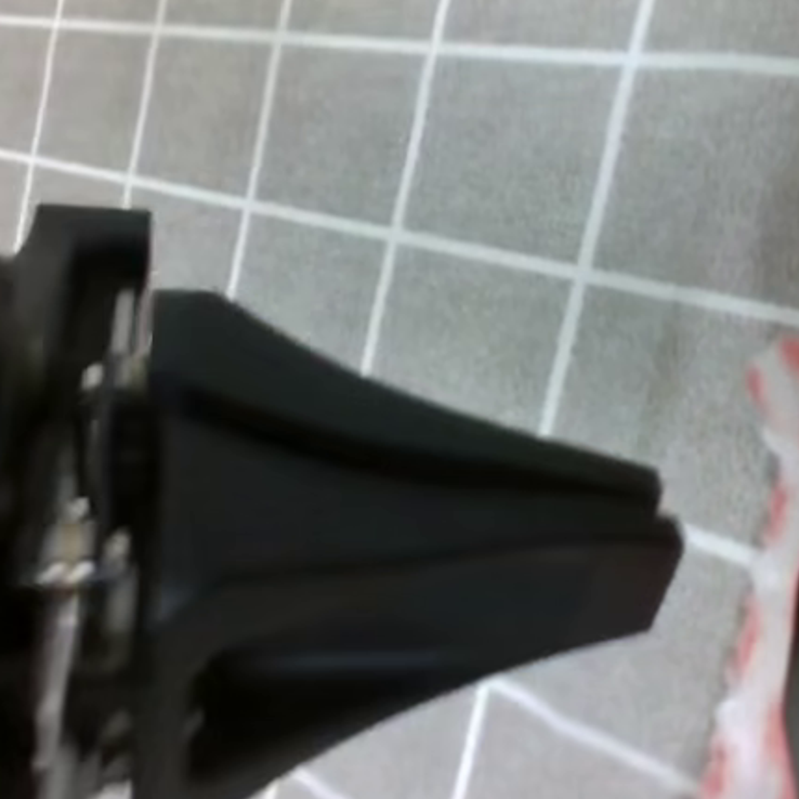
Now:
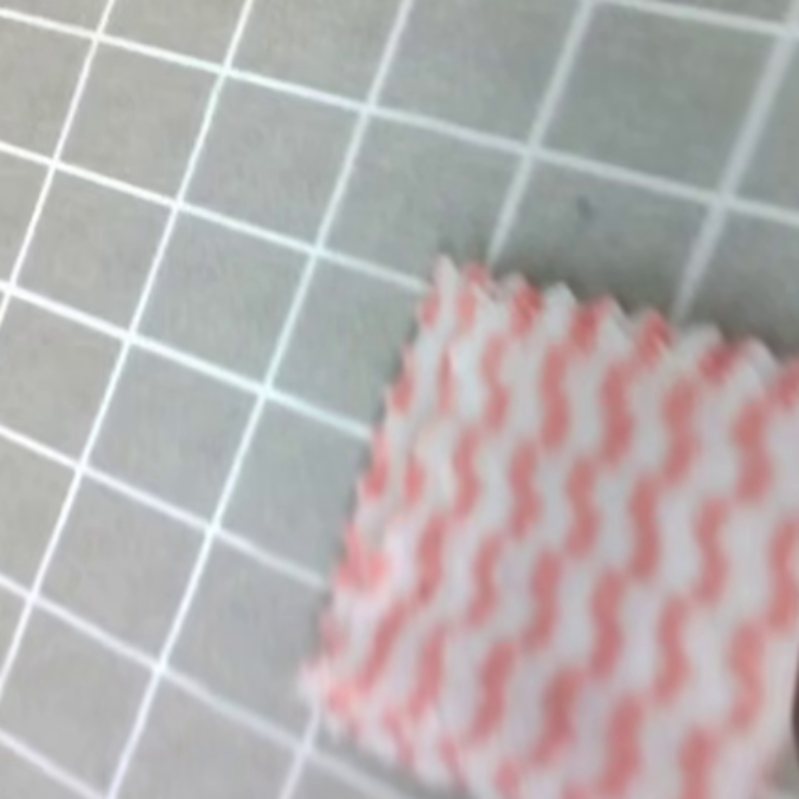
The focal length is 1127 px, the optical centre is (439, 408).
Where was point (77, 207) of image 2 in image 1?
[277, 256]
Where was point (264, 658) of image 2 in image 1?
out of view
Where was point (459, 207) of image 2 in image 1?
[792, 182]
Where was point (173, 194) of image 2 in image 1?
[387, 223]
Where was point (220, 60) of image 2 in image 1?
[426, 36]
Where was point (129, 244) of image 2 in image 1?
[341, 296]
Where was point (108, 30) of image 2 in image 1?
[289, 27]
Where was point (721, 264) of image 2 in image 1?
out of view
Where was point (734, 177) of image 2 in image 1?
out of view
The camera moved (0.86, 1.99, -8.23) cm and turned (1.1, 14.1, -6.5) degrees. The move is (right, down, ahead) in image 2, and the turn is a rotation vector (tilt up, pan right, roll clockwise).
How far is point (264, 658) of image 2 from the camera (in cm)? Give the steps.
Same point in image 1: out of view, so can't triangulate
Depth by eye ~ 27.8 cm
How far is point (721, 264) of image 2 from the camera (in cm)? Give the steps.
Same point in image 1: out of view, so can't triangulate
Depth by eye ~ 24.2 cm
